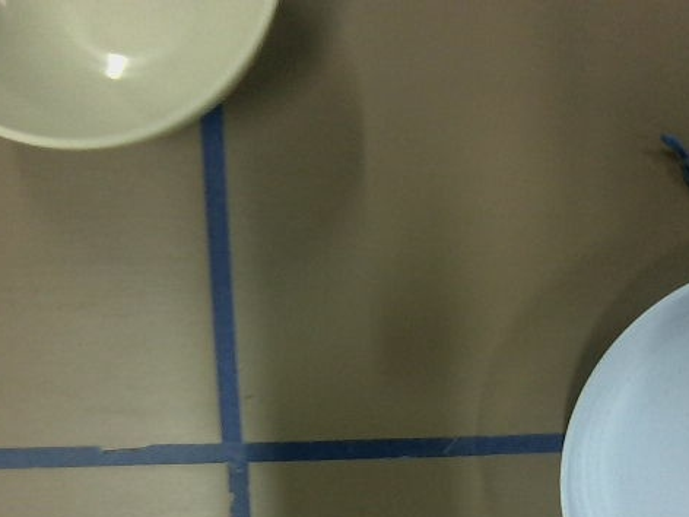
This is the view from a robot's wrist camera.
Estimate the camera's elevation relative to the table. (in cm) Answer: About 31.7 centimeters
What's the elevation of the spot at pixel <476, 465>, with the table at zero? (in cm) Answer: About 0.0 centimeters
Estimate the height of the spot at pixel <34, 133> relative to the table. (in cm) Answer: About 6.8 centimeters
